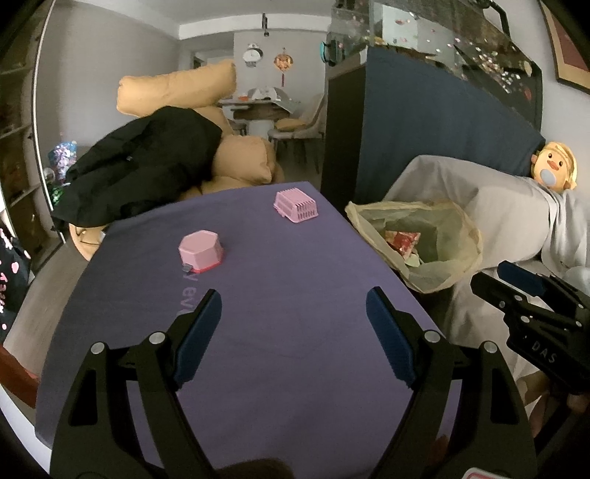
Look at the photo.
Operator: The surface at <352, 233> and the surface at <374, 303>: which is further from the camera?
Robot: The surface at <352, 233>, it's more distant.
Operator: The surface at <278, 401> and the surface at <177, 361>: which is further from the camera?
Robot: The surface at <278, 401>, it's more distant.
Operator: The surface at <357, 380> and the surface at <167, 188>: which is further from the camera?
Robot: The surface at <167, 188>, it's more distant.
Operator: does the surface at <461, 275> exceed 26 in in distance from the camera
Write 1 for yes and 0 for no.
Robot: 0
Operator: how far is the surface at <352, 233> from the surface at <374, 303> in real life
Report lengths in inches.
Robot: Roughly 11.3 in.
